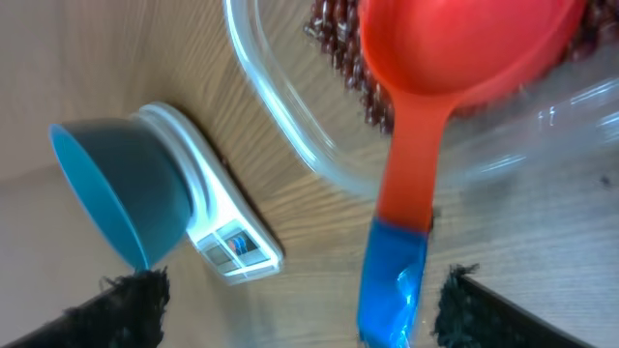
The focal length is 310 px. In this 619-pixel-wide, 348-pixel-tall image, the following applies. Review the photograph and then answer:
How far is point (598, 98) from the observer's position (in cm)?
12.5

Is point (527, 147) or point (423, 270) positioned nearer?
point (423, 270)

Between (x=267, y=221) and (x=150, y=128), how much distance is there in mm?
145

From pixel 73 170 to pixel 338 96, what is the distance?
318mm

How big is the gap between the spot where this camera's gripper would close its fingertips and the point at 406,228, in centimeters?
3.9

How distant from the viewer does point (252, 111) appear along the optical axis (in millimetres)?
260

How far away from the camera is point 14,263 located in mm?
785

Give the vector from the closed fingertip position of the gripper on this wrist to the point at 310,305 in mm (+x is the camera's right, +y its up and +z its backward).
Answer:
(5, -110, -244)

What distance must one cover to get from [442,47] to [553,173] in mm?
88

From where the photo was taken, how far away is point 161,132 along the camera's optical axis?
0.299 meters

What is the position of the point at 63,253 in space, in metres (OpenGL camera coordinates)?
(-0.670, -0.223, -0.855)

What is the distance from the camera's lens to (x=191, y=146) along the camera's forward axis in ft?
0.994

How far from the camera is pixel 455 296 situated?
87 mm

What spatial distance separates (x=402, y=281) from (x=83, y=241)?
1050 mm

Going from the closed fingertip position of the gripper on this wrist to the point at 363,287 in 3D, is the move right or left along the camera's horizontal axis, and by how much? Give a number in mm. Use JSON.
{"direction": "right", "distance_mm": 21}

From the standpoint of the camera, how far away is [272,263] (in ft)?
1.056

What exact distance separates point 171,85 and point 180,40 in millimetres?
57

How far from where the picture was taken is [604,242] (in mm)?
145

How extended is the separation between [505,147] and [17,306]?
107.2 cm

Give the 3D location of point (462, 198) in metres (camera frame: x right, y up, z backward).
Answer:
(0.089, -0.015, -0.179)

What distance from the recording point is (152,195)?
269 mm

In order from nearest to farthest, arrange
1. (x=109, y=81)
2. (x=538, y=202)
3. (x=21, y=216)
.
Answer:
(x=538, y=202) → (x=109, y=81) → (x=21, y=216)

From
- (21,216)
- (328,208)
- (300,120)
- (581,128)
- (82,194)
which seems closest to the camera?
(581,128)

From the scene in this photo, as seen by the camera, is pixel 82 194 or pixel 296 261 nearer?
pixel 296 261

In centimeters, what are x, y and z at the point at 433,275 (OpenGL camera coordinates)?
(8.8, -7.1, -21.6)

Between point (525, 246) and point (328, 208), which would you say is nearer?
point (525, 246)

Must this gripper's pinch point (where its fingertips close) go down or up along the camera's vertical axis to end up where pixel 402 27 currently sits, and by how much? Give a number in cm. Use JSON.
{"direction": "up", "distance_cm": 8.9}
